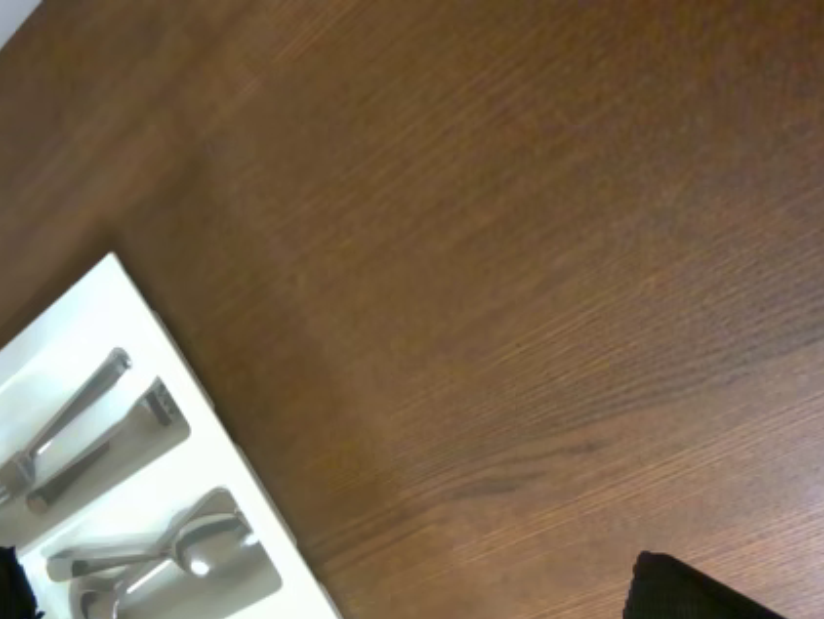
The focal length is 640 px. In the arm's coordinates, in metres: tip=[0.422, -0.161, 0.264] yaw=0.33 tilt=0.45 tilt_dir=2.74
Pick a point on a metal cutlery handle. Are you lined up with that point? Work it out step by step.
Metal cutlery handle: at (118, 362)
Where the gripper would land: (495, 352)
Error right in the picture ≈ -0.244 m
Error up in the picture ≈ -0.018 m
Picture right, in the arm's axes = (cos(yaw), sin(yaw)) = (cos(0.33), sin(0.33)) = (0.946, 0.324)
Picture up, in the arm's axes = (-sin(yaw), cos(yaw)) = (-0.324, 0.946)
Move = error right * picture right + error up * picture up = -0.244 * (0.946, 0.324) + (-0.018) * (-0.324, 0.946) = (-0.225, -0.096) m
Goal = tip + move = (0.422, -0.161) + (-0.225, -0.096) = (0.197, -0.257) m
Distance to move = sqrt((-0.225)^2 + (-0.096)^2) = 0.245 m
Lined up (within 0.02 m)? 0.245 >= 0.02, so no
